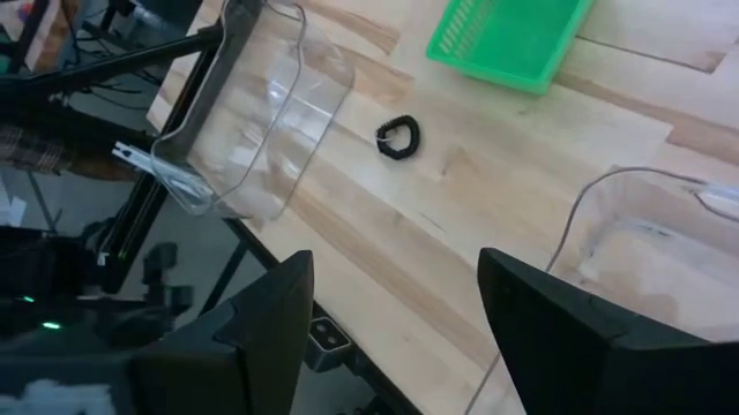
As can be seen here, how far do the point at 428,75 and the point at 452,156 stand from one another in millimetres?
97

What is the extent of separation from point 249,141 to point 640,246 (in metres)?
0.47

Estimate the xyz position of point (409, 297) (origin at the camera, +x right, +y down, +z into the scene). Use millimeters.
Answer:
(42, 92, 373)

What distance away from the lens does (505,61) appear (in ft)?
1.17

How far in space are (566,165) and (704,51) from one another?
0.12 m

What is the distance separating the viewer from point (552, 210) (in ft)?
1.04

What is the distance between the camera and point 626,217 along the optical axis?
0.29 metres

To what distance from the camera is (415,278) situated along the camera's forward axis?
1.226 ft

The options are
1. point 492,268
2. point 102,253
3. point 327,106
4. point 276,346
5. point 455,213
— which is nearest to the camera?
point 276,346

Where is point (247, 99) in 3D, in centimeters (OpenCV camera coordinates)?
(-17.9, -15.8, 56.3)

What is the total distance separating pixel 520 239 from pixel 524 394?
263 mm

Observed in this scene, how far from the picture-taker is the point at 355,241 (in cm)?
41.8

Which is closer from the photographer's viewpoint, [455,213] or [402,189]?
[455,213]

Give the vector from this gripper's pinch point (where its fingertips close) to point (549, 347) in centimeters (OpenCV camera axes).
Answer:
(2.5, 1.0, -3.6)

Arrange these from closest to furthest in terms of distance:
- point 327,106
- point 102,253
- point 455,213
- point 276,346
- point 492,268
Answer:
point 276,346 → point 492,268 → point 455,213 → point 327,106 → point 102,253

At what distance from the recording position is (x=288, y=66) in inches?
20.75

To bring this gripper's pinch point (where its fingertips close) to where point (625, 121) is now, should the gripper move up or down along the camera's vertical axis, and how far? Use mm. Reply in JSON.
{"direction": "up", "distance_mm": 86}

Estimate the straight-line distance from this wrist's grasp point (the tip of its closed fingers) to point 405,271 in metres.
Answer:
0.28

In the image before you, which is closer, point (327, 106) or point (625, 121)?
point (625, 121)

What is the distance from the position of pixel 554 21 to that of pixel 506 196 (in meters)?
0.16

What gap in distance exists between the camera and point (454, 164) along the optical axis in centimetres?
37.1

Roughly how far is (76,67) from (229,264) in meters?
1.35

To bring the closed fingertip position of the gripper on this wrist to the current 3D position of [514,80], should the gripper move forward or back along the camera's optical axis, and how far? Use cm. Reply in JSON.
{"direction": "forward", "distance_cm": 19.4}

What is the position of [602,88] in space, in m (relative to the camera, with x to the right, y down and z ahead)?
(0.197, -0.098, 0.312)

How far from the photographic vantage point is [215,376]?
0.05m

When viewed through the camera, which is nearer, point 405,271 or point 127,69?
point 405,271

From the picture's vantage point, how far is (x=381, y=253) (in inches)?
15.68
